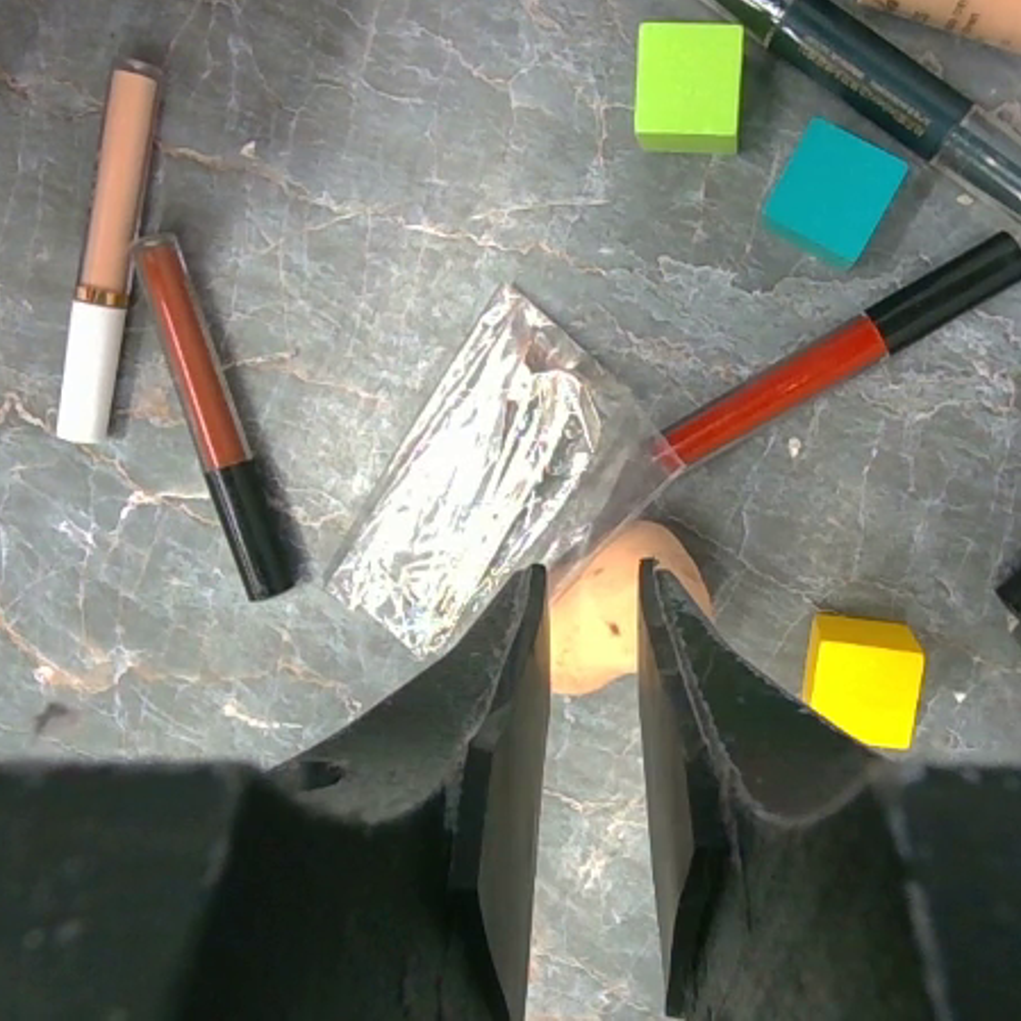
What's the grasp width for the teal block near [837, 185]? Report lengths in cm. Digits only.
2.5
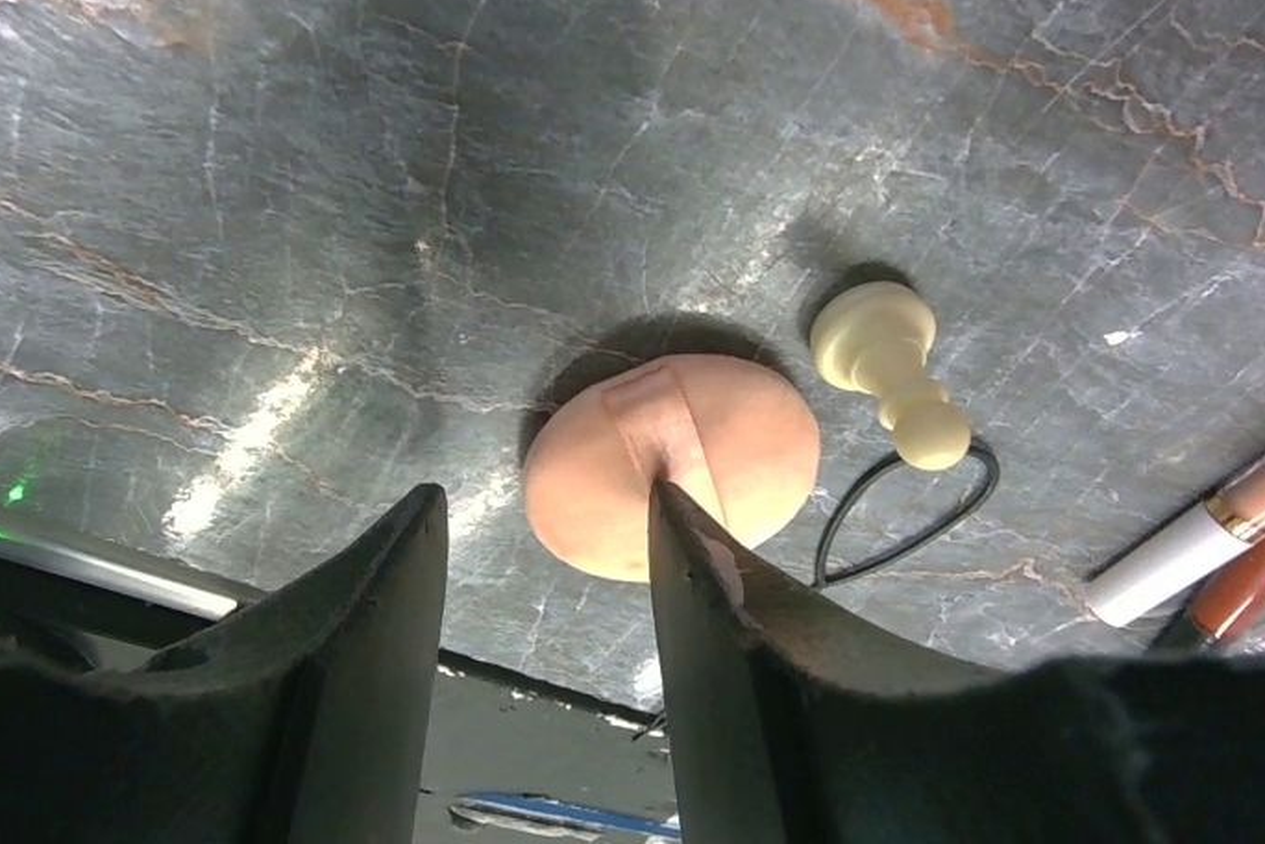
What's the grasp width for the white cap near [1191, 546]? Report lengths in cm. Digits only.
1.5
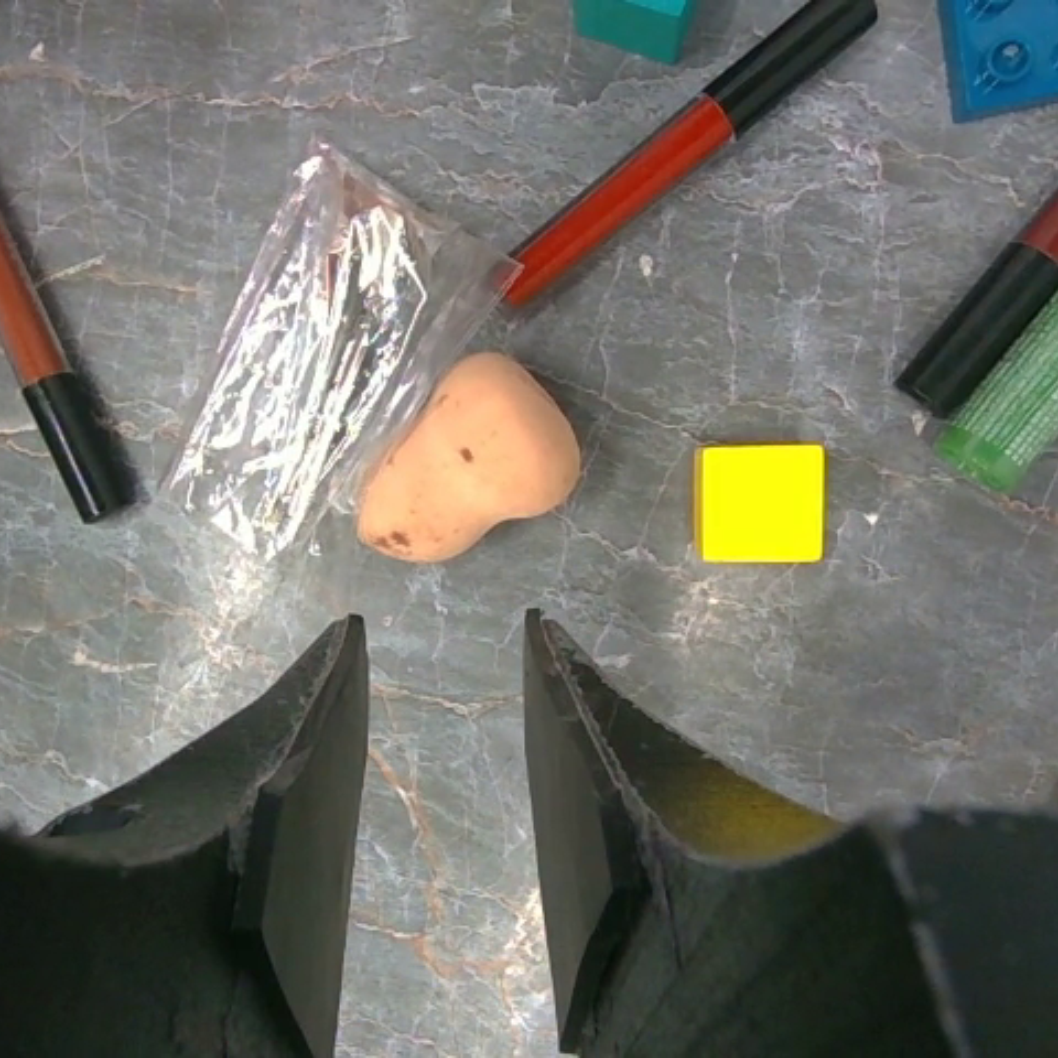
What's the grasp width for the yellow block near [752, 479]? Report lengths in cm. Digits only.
2.7
